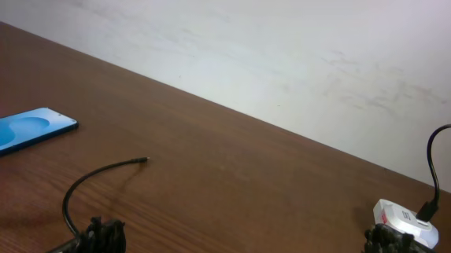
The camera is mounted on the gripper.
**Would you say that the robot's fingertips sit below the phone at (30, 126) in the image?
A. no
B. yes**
B

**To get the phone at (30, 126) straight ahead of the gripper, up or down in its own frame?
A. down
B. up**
A

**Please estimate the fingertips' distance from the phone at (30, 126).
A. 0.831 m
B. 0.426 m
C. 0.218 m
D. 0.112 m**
B

